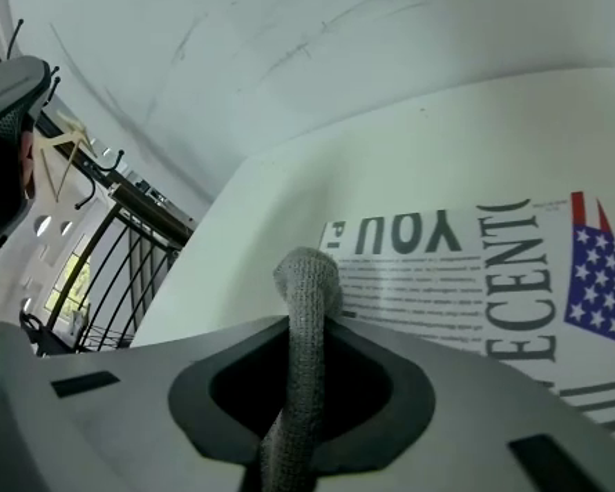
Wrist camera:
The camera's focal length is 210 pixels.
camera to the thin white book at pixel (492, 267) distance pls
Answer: 79 mm
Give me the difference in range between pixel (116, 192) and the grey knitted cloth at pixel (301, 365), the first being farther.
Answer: 444 mm
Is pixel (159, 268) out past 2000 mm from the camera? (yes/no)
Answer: Yes
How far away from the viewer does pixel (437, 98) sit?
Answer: 201 mm
